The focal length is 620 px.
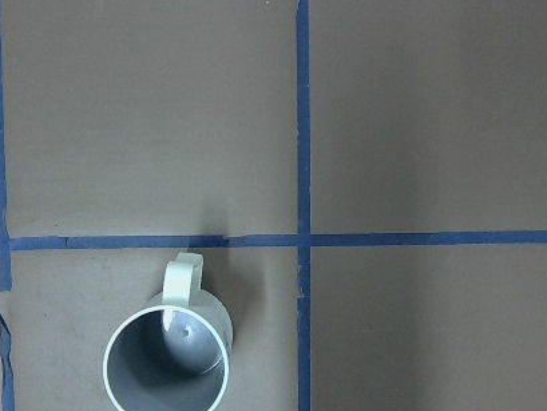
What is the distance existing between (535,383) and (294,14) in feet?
1.158

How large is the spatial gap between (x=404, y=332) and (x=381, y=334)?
1.8 centimetres

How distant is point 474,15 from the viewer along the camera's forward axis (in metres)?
0.490

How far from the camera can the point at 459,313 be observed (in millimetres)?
500

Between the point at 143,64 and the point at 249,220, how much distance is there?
0.147 meters

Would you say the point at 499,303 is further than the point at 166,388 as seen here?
Yes

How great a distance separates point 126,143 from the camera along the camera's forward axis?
0.490 meters

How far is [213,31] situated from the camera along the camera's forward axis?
1.597 ft

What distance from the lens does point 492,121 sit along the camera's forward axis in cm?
49.4

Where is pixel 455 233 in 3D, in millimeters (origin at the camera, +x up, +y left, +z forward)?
(-22, -145, 497)

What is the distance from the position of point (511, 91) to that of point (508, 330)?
0.190 meters

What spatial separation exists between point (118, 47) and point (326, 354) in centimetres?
29.5

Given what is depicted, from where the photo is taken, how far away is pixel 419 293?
499 millimetres

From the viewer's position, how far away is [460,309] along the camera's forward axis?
1.641 feet

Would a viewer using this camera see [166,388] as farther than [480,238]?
No

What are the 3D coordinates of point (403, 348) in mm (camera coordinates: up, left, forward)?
(-116, -105, 501)

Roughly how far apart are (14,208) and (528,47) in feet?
1.395

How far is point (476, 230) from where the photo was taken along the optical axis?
498mm

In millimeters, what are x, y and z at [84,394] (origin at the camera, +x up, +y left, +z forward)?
(-154, 154, 499)

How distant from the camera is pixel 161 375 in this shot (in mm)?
478
